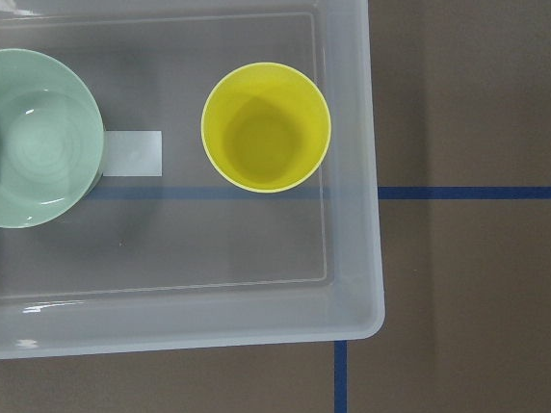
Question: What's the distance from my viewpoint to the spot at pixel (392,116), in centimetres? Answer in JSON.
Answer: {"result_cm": 35.1}

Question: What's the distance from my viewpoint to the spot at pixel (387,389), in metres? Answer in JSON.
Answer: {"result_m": 0.350}

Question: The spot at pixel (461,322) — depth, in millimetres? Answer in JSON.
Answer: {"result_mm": 353}

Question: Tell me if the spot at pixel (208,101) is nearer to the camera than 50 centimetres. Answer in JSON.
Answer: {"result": true}

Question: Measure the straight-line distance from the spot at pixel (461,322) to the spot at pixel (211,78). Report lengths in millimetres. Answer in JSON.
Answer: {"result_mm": 272}

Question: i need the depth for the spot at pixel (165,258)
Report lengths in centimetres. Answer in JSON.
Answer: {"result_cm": 34.2}

